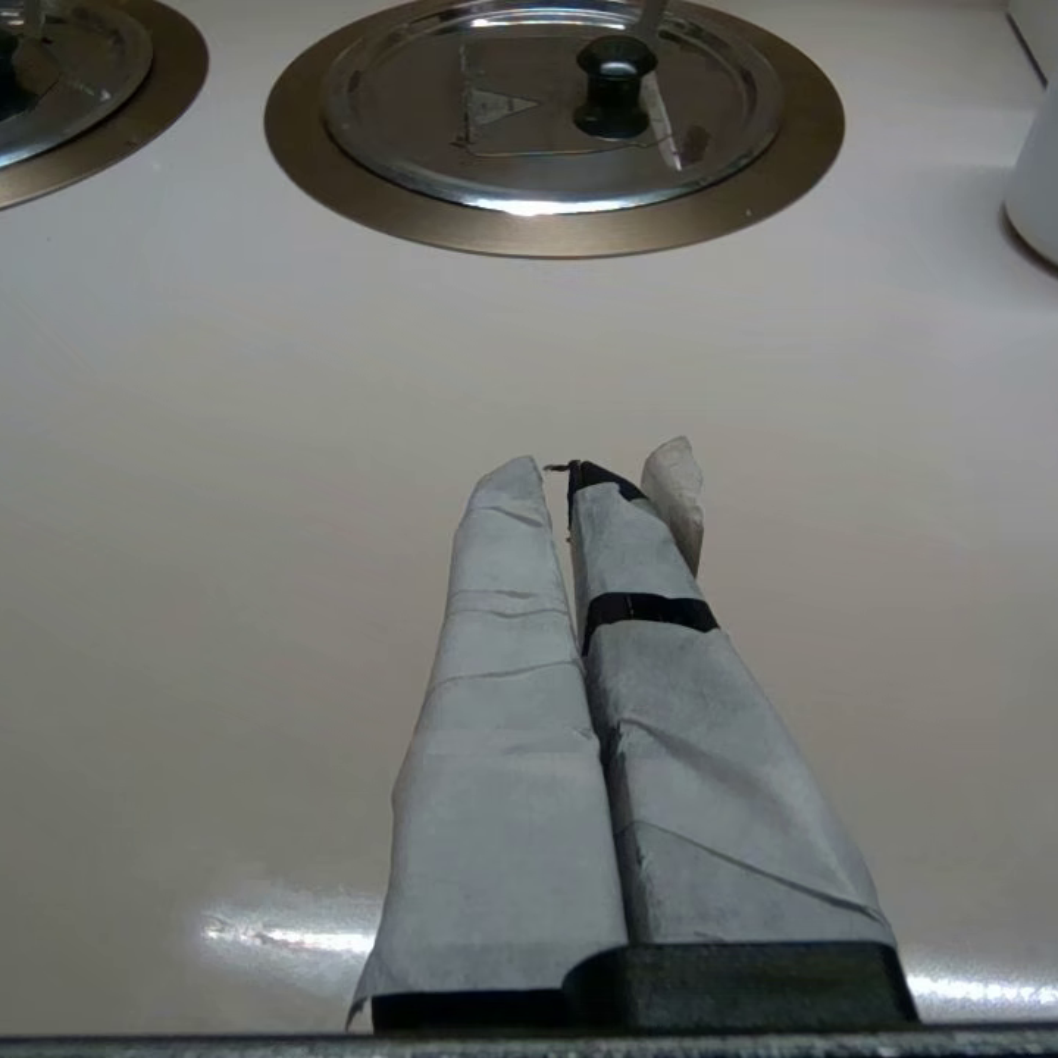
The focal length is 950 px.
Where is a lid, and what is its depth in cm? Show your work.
Location: (531, 108)
Endpoints: (324, 108), (781, 108)
Apparent size = 781 − 324 = 457 px
Physical size ≈ 22.6 cm
Depth = focal length × physical size ÷ apparent size = 950 × 22.6 ÷ 457 = 47.0 cm
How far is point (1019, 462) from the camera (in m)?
0.321
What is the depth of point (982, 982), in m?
0.215
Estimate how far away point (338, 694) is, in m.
0.262
